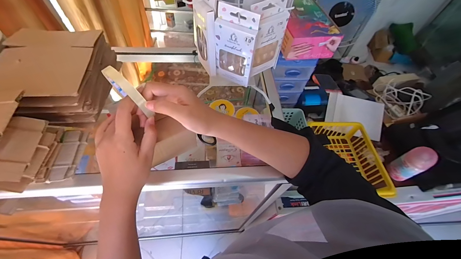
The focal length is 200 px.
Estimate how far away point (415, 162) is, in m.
0.590
